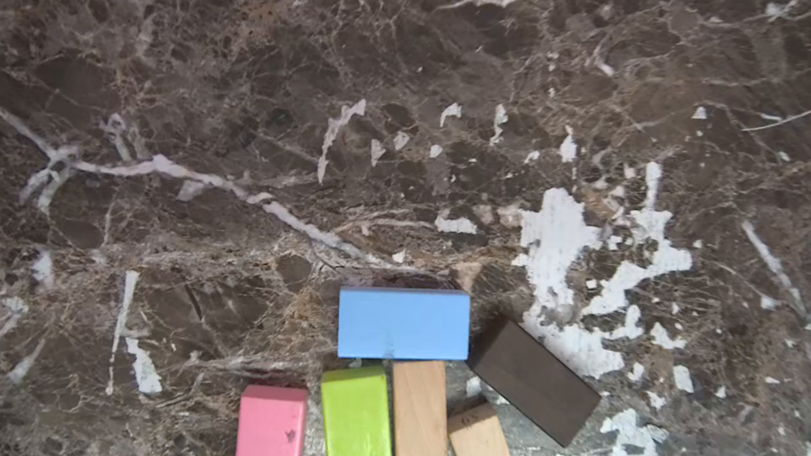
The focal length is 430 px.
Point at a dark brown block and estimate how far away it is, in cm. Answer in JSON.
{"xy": [531, 383], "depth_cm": 20.2}
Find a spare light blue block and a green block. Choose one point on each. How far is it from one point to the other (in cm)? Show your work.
Spare light blue block: pixel (403, 323), depth ≈ 19.6 cm
Green block: pixel (358, 442), depth ≈ 19.7 cm
Offset in the image plane ≈ 5.5 cm
Depth offset = 19.7 - 19.6 = 0.1 cm
Distance = √(offset in the image plane² + depth offset²) = √(5.5² + 0.1²) = 5.5 cm
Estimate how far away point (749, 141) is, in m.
0.222
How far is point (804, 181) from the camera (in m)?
0.225
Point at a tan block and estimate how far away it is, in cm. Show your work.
Position in the image: (421, 447)
Opposite edges: (394, 447), (447, 446)
Apparent size = √((447 - 394)² + (447 - 446)²) = 53 px
Real size ≈ 2.4 cm
Depth = focal length × real size / apparent size = 430 × 2.4 / 53 = 19.5 cm
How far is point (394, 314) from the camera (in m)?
0.196
